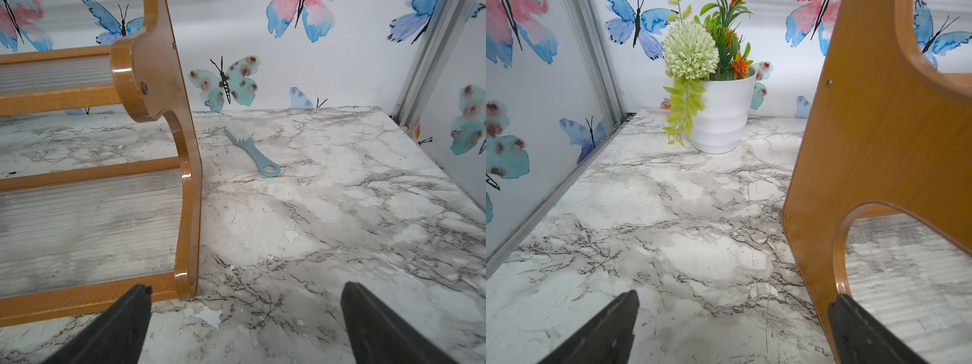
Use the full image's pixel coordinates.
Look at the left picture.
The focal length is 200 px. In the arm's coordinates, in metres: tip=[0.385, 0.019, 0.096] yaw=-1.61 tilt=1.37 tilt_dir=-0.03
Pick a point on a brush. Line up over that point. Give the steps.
Brush: pixel (250, 148)
Going straight down, the gripper lands at: (247, 354)
Gap right in the picture ≈ 0.011 m
Gap up in the picture ≈ 0.259 m
Picture right, in the arm's axes = (cos(yaw), sin(yaw)) = (cos(-1.61), sin(-1.61)) = (-0.039, -0.999)
Picture up, in the arm's axes = (-sin(yaw), cos(yaw)) = (0.999, -0.039)
Move = gap right × picture right + gap up × picture up = 0.011 × (-0.039, -0.999) + 0.259 × (0.999, -0.039) = (0.258, -0.021) m
Goal = tip + move = (0.385, 0.019) + (0.258, -0.021) = (0.643, -0.002) m
Distance to move = √(0.258² + (-0.021)²) = 0.259 m
Lined up before moving (within 0.02 m)? 0.259 ≥ 0.02, so no
